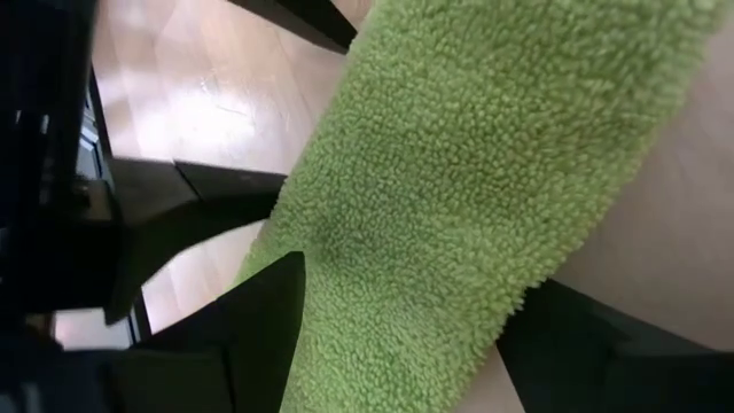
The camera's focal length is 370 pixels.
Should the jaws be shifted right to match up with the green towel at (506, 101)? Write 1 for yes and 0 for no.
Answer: 1
